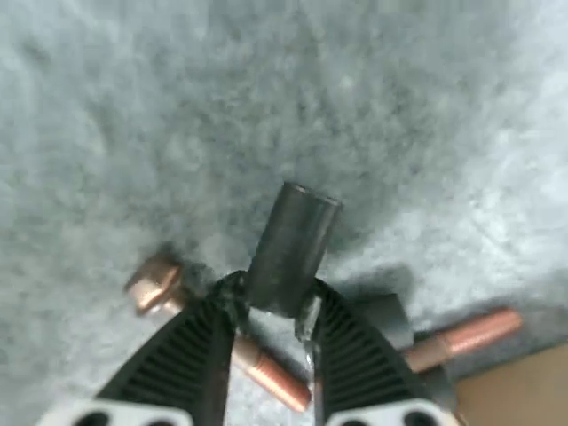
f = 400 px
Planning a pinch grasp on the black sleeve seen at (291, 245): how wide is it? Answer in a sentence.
The width across the black sleeve seen at (291, 245) works out to 0.018m.
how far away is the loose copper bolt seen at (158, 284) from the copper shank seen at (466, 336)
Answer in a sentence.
A straight line from the copper shank seen at (466, 336) to the loose copper bolt seen at (158, 284) would be 0.103m long.
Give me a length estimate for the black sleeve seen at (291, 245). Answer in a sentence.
Lengthwise, the black sleeve seen at (291, 245) comes in at around 0.036m.
